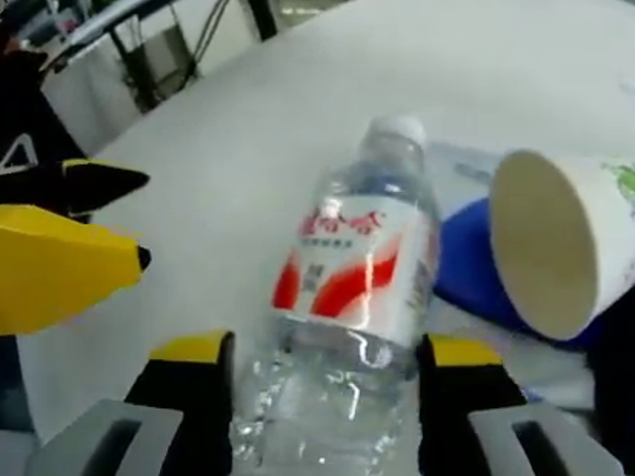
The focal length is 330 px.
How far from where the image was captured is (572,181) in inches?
3.12

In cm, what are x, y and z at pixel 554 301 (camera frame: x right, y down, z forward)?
(8.7, 2.7, 9.7)

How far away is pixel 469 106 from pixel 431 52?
11.1 cm

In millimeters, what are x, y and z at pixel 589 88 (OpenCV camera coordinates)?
(266, -133, 208)

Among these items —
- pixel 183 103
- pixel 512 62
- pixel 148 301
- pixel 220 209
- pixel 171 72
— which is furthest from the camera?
pixel 171 72

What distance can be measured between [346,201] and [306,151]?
0.125 m

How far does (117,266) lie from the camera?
0.063m

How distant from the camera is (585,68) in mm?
227

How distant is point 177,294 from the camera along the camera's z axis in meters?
0.185

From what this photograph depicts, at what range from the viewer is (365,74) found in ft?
0.938

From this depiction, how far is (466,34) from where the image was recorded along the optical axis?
12.01 inches

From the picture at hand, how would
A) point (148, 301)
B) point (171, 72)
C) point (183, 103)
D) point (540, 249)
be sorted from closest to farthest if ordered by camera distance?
point (540, 249) < point (148, 301) < point (183, 103) < point (171, 72)

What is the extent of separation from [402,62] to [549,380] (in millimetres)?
303

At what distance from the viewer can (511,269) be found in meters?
0.124

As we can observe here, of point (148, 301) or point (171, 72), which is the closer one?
point (148, 301)

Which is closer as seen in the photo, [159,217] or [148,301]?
[148,301]

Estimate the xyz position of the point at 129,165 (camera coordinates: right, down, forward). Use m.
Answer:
(-0.193, -0.069, 0.290)

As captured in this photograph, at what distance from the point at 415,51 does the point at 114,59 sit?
4.866 ft

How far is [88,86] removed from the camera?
113.7 centimetres

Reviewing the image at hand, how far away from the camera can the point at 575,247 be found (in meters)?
0.082

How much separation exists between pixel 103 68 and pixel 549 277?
1.689 metres

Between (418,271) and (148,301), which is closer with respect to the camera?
(418,271)

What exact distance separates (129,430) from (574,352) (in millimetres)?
166
